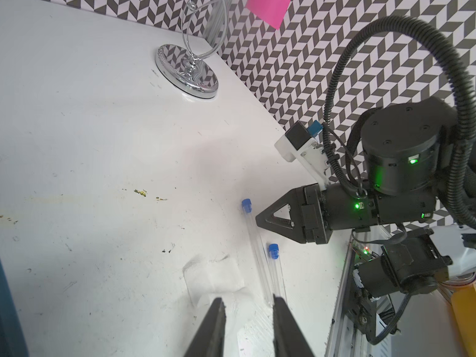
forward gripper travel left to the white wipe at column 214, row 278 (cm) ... 12.0
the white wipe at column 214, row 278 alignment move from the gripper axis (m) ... 0.030 to the left, then 0.129 down
